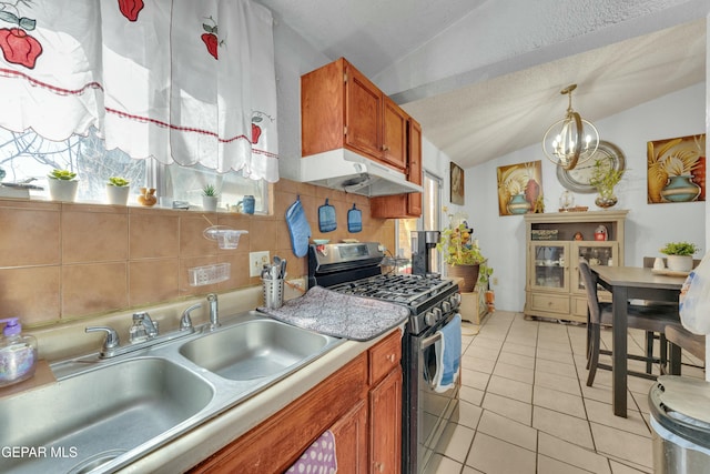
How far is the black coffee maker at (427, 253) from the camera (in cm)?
205.3
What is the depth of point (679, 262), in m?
2.15
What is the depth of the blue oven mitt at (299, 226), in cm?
156.0
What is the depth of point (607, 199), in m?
3.65
